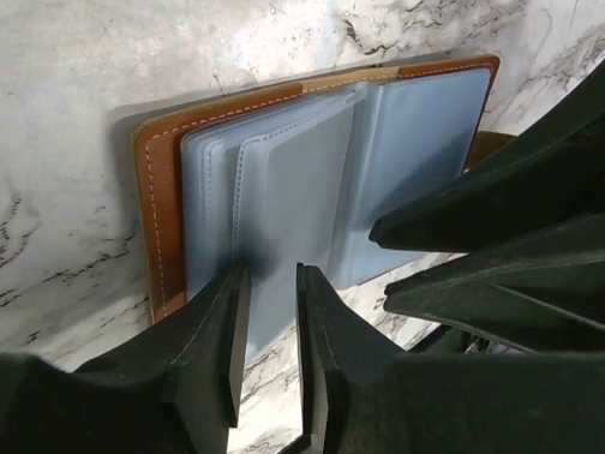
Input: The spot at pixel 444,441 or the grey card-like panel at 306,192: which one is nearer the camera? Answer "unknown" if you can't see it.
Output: the spot at pixel 444,441
